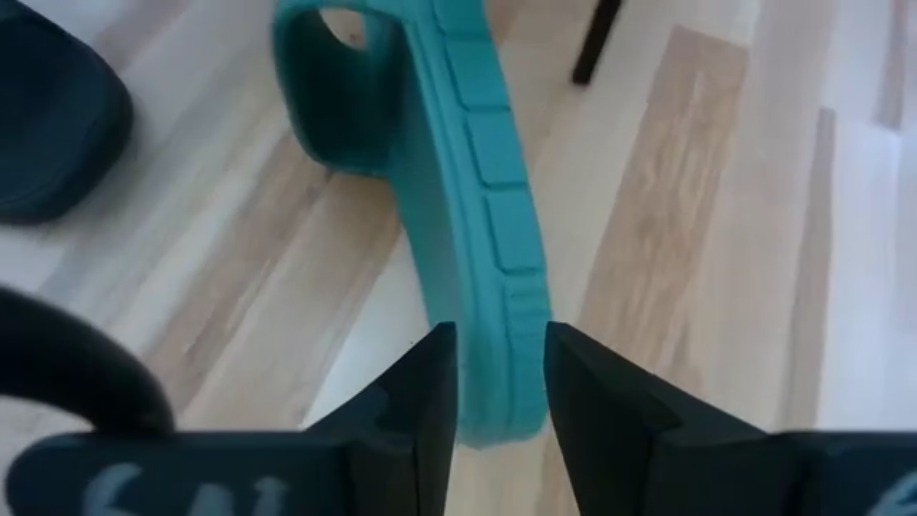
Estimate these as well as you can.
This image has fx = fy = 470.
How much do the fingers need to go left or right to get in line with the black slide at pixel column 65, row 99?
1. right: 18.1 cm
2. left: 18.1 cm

2. left: 18.1 cm

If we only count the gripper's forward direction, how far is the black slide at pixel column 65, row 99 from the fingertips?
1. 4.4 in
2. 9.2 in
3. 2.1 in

1. 4.4 in

